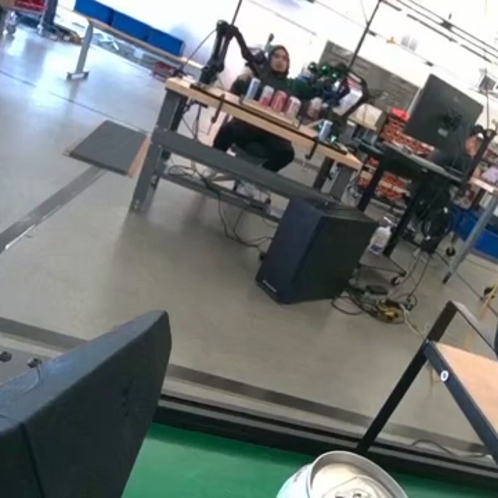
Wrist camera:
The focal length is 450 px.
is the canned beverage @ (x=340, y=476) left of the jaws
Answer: No.
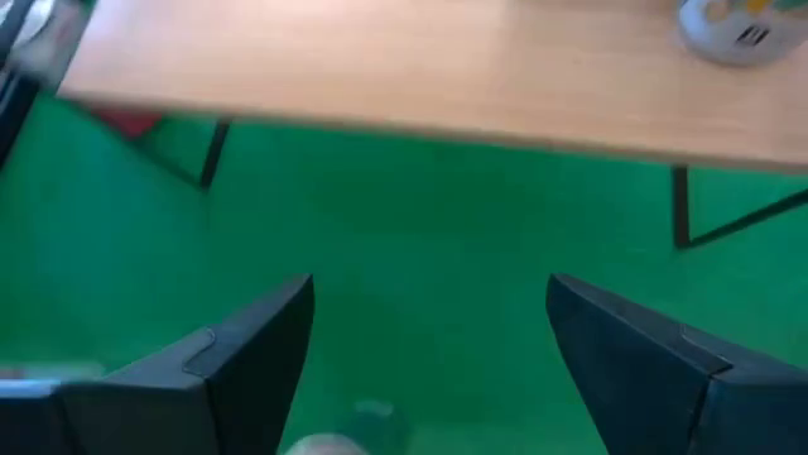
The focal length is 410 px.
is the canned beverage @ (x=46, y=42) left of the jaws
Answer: Yes.
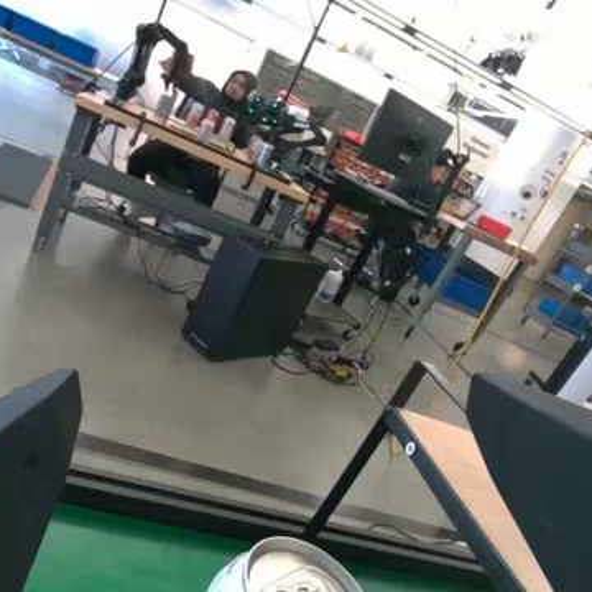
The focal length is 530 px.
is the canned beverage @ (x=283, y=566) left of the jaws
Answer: No.
